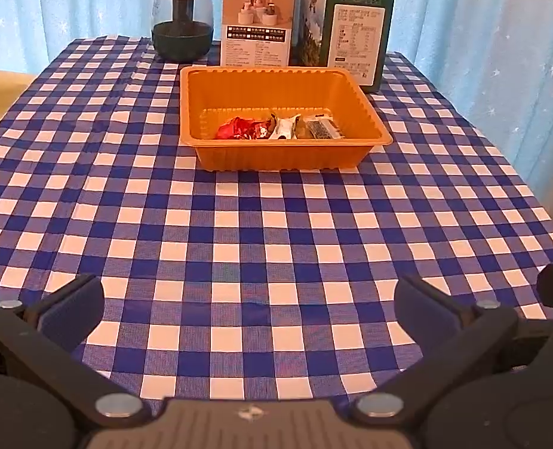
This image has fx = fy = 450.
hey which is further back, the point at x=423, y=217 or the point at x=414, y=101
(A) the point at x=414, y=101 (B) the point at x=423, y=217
(A) the point at x=414, y=101
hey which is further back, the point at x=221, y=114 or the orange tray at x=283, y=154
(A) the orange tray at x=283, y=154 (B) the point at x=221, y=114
(B) the point at x=221, y=114
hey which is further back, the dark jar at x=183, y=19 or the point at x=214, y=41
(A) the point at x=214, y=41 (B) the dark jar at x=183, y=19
(A) the point at x=214, y=41
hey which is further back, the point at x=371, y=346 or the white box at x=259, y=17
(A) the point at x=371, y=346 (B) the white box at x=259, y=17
(B) the white box at x=259, y=17
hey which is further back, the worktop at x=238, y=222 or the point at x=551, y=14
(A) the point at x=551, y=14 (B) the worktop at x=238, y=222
(A) the point at x=551, y=14
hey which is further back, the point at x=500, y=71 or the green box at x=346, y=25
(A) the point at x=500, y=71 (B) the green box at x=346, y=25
(A) the point at x=500, y=71
